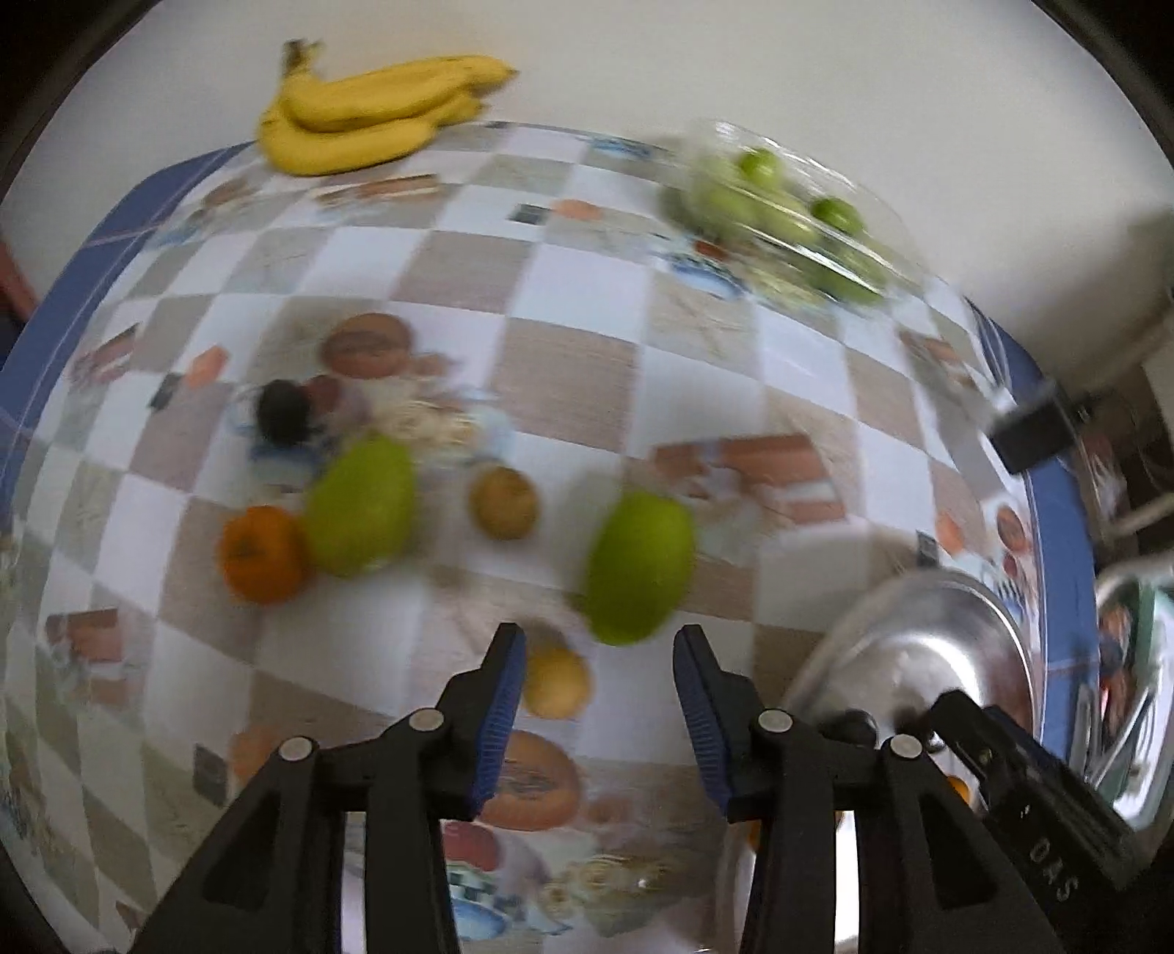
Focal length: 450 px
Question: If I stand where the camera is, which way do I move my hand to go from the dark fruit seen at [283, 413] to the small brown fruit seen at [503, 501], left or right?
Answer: right

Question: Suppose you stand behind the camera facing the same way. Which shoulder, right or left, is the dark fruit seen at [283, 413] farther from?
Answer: right

